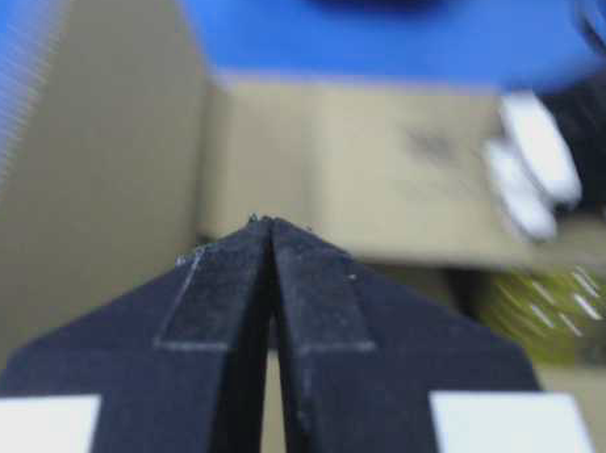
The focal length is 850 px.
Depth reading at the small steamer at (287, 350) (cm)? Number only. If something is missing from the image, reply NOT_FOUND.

NOT_FOUND

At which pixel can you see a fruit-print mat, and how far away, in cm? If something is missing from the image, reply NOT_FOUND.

NOT_FOUND

